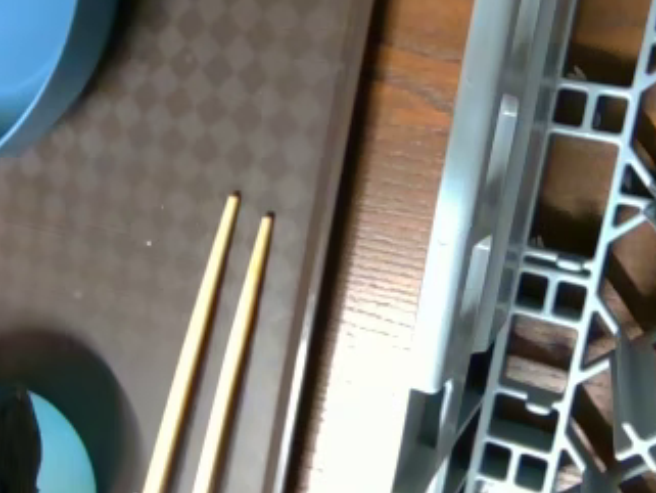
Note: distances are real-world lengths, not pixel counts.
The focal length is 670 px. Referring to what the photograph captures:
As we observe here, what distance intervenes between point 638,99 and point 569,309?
0.079m

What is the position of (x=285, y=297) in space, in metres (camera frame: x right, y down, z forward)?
(-0.018, 0.022, 0.293)

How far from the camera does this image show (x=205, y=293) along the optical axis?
307mm

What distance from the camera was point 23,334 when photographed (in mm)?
356

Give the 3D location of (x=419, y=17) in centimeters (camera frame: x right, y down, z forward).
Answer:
(3.6, -9.0, 25.3)

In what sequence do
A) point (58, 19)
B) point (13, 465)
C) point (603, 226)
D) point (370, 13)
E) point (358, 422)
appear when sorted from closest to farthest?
1. point (13, 465)
2. point (603, 226)
3. point (370, 13)
4. point (358, 422)
5. point (58, 19)

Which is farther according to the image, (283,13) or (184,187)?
(184,187)

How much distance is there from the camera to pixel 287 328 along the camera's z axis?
29.4 centimetres

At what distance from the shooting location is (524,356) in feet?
0.839

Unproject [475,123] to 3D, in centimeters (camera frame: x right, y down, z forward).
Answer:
(3.5, -2.9, 15.5)

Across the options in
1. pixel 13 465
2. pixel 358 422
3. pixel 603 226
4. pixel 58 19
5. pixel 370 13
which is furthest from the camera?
pixel 58 19

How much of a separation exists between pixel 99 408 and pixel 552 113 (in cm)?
25.7

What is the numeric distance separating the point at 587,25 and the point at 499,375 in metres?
0.133

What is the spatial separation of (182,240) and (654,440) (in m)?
0.216

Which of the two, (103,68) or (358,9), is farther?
(103,68)

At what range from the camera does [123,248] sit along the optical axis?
0.323m

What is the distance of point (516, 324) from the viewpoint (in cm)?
25.5

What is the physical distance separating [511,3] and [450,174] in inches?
1.70

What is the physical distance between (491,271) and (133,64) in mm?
199

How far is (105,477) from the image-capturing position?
34.9 centimetres

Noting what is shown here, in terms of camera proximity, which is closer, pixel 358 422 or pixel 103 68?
pixel 358 422

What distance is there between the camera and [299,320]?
29.1 cm

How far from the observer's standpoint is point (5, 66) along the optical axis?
1.090ft
